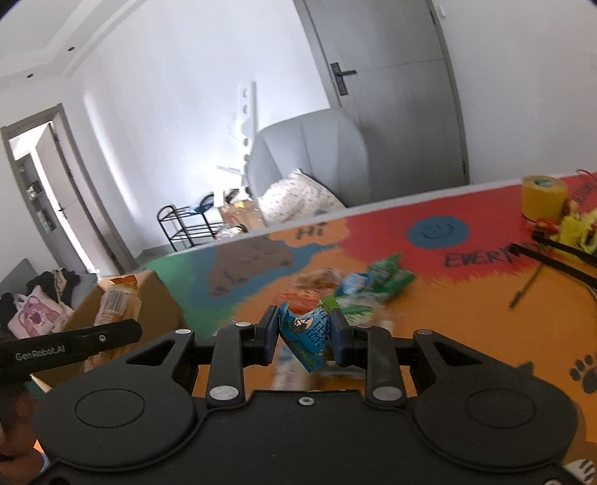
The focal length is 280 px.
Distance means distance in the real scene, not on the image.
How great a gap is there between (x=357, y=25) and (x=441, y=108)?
778 millimetres

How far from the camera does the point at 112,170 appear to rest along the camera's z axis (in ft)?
7.41

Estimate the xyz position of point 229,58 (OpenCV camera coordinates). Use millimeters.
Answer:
(-544, -1329, 1587)

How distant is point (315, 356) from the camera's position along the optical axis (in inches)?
4.84

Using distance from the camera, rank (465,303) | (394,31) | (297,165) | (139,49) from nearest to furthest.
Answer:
1. (465,303)
2. (297,165)
3. (394,31)
4. (139,49)

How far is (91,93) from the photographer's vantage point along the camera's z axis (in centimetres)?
180.5

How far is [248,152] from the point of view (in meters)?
1.86

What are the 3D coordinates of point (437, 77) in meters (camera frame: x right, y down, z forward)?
(0.857, -1.103, 1.428)

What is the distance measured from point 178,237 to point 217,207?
0.85 meters

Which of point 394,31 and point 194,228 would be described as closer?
point 394,31

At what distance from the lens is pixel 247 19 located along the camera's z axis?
4.623 ft

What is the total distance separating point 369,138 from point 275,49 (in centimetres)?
89.2

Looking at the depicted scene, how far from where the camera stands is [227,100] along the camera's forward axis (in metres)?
1.76

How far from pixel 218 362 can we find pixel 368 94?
1891 mm

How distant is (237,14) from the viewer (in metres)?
1.39

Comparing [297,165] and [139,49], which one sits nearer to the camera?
[297,165]

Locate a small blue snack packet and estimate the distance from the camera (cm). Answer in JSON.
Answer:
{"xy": [308, 331], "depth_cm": 12.4}

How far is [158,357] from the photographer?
0.08m
